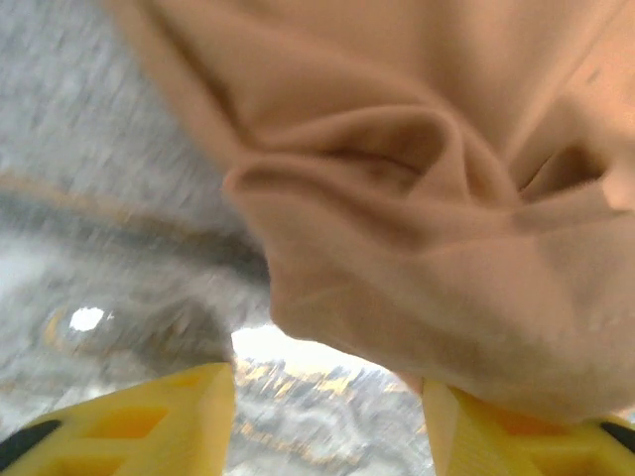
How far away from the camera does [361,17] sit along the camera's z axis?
76 millimetres

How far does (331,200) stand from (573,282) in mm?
45

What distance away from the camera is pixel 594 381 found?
0.209ft

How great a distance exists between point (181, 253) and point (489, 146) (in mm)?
72

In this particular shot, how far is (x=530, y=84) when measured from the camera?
8.2 centimetres

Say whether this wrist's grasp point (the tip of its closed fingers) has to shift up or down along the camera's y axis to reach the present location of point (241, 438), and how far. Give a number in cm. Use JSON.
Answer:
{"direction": "down", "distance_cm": 2.0}

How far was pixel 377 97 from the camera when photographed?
7.9cm

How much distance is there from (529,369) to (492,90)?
0.056 metres

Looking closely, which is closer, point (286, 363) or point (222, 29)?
point (222, 29)

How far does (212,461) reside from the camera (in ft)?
0.257

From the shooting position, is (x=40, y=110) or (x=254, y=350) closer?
(x=40, y=110)

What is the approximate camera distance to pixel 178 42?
0.236 feet

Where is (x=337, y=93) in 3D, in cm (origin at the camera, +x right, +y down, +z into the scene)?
(0.3, -2.9, 7.8)

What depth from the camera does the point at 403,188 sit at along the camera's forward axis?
7.9 cm

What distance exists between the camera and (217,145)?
0.256 feet

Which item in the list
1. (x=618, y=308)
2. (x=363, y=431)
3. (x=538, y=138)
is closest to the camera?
(x=618, y=308)

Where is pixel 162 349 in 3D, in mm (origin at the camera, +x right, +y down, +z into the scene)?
(-38, 27, 93)

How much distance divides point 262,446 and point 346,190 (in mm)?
78

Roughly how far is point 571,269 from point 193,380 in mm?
75

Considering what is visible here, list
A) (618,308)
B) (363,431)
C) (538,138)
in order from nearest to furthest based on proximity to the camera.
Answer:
1. (618,308)
2. (538,138)
3. (363,431)

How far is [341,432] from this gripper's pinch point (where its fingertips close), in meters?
0.029

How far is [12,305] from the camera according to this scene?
0.272ft

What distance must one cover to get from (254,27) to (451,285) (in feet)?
0.196

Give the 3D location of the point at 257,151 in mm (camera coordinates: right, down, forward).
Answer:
(-13, -18, 79)

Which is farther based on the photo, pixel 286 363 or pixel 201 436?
pixel 286 363

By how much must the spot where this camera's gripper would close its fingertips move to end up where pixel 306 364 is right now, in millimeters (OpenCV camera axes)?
(-6, -2, 9)

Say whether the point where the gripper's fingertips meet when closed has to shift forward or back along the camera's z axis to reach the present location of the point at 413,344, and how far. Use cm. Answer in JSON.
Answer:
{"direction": "back", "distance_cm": 1.8}
